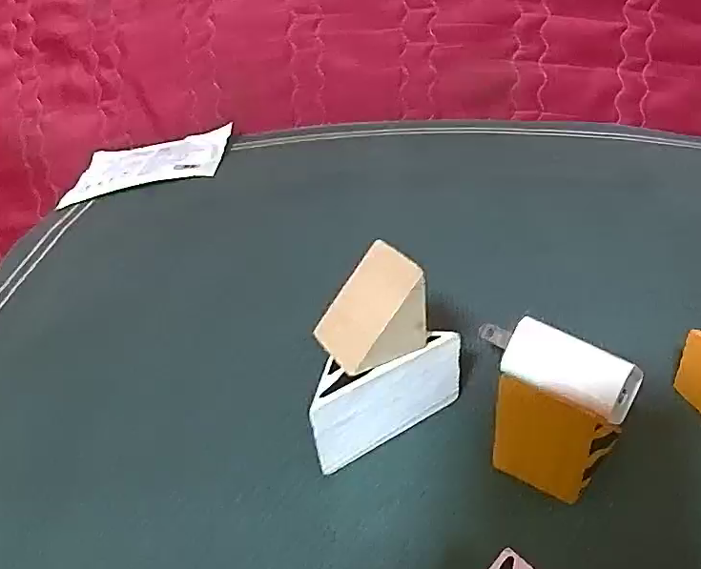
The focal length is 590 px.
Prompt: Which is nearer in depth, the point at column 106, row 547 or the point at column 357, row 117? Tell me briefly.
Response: The point at column 106, row 547.

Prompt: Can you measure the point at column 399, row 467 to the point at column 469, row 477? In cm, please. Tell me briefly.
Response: ~2.4 cm

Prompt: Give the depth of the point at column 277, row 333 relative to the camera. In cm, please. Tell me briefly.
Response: About 26.1 cm.

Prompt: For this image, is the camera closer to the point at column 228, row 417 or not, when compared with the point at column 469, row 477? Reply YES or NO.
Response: NO

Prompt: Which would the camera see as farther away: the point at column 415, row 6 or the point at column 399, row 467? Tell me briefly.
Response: The point at column 415, row 6 is further away.

